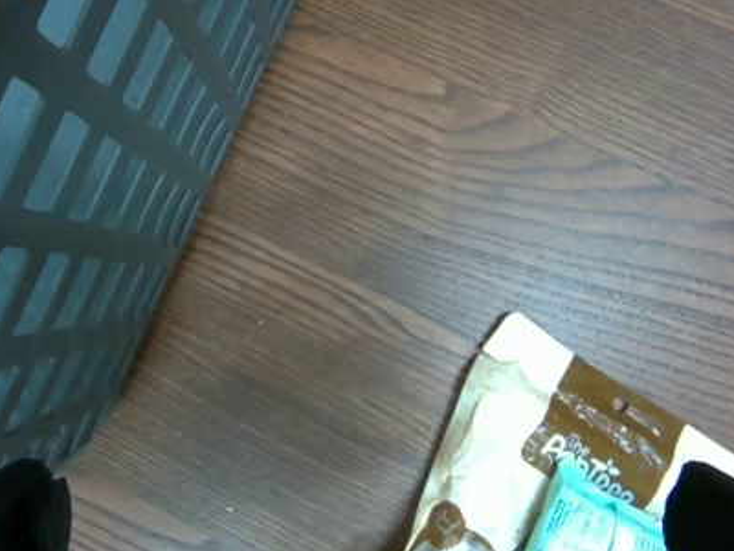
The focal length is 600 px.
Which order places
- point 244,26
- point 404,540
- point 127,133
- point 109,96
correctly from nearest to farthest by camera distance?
point 109,96 < point 127,133 < point 244,26 < point 404,540

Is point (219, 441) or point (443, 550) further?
point (219, 441)

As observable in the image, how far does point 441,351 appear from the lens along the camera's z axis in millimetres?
328

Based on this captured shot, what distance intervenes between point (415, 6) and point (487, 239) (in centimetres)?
13.8

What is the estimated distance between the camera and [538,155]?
33.2cm

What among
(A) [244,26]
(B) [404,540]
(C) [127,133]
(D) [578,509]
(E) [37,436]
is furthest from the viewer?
(B) [404,540]

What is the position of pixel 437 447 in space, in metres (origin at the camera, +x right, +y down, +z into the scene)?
(0.038, 0.094, 0.325)

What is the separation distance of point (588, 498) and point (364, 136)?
0.725ft

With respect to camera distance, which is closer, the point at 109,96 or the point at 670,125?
the point at 109,96

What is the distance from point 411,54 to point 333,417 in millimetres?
207

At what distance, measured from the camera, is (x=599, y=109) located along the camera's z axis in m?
0.333

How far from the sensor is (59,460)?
27.0cm

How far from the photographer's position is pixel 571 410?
12.37 inches

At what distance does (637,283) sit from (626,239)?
0.025 m

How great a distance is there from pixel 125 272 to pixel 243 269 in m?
0.089

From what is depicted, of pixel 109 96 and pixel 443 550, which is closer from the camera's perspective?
pixel 109 96

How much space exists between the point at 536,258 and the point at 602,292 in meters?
0.040

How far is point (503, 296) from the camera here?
32.8 cm

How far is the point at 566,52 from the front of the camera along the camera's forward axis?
33.5 cm

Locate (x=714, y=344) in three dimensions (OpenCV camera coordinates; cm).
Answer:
(18.7, 3.7, 32.4)

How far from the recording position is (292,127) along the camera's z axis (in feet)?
1.102

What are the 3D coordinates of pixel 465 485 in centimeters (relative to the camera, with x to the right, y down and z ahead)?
(4.9, 10.7, 30.2)

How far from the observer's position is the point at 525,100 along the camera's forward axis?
13.15 inches
